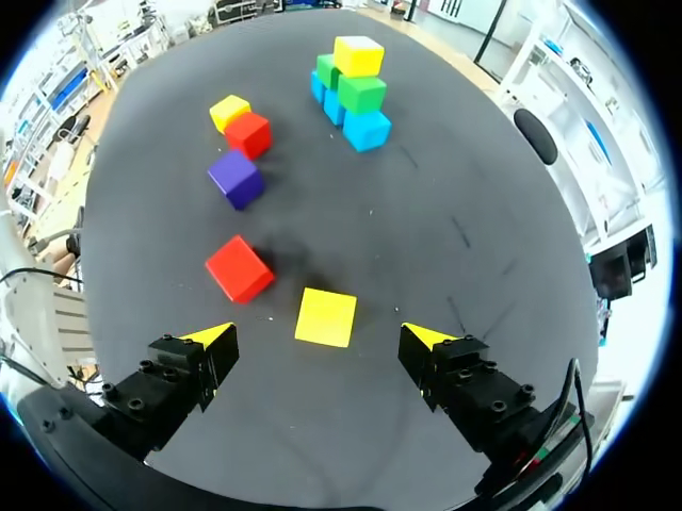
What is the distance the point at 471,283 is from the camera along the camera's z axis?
0.162 metres

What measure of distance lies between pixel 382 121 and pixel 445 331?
0.182 meters

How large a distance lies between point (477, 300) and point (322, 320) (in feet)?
0.452

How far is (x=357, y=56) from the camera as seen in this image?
0.126 meters

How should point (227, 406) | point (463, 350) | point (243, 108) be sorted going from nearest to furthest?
point (463, 350)
point (227, 406)
point (243, 108)

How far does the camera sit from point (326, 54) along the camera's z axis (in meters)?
0.255

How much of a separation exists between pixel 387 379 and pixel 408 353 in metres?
0.064

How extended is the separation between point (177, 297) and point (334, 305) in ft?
0.404

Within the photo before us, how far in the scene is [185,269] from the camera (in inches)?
6.00

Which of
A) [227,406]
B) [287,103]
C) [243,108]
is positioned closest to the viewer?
[227,406]

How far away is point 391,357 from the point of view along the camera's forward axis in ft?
0.470

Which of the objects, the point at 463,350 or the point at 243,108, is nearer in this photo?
the point at 463,350

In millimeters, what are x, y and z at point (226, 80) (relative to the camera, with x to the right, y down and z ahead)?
(-140, -235, 227)

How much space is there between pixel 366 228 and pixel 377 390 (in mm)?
122

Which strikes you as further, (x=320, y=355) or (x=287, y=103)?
(x=287, y=103)

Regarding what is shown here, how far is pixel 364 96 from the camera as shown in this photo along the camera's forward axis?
0.149m

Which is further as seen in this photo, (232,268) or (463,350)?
(232,268)

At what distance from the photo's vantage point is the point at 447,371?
0.199 feet

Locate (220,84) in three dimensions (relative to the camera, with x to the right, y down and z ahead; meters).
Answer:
(-0.147, -0.226, 0.224)

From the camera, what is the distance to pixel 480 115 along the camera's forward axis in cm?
23.8

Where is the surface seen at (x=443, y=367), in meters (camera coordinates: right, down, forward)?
(0.040, 0.041, 0.062)

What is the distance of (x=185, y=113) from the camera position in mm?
205

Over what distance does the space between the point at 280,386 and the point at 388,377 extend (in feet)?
0.251
